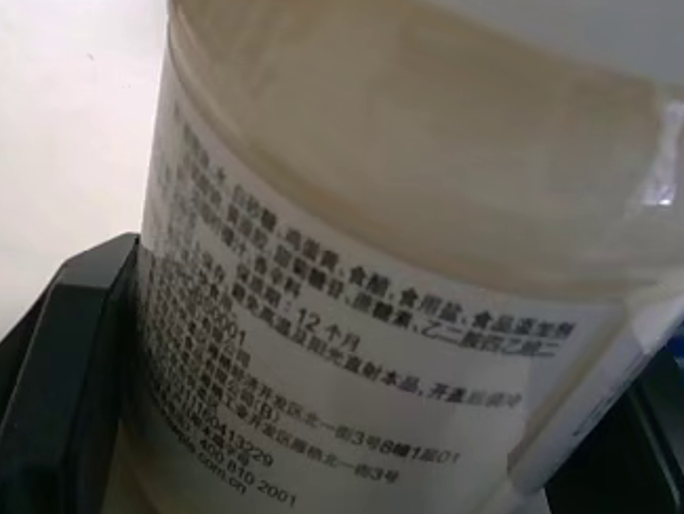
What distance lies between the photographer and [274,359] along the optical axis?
6.5cm

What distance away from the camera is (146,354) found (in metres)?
0.079

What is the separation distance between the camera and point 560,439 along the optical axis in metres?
0.073

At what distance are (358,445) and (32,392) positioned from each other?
2.8 cm

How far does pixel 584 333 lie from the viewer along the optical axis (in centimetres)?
6.2

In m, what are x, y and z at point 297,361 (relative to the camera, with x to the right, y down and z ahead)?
(-0.004, 0.008, 0.064)

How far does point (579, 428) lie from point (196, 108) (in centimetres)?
4.2

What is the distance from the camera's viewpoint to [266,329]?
2.51 inches

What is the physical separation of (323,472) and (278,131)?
0.031m

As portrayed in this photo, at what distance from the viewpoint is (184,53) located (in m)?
0.060

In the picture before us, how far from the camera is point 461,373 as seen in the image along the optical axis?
0.063m

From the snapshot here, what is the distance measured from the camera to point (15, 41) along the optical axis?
157mm

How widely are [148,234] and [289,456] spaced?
0.90 inches

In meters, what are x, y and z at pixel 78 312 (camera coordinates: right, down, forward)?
(-0.025, 0.005, 0.077)

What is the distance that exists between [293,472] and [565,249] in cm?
3.2

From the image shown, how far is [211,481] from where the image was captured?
7.9 centimetres

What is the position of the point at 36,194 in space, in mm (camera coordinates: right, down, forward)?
(-49, -10, 131)
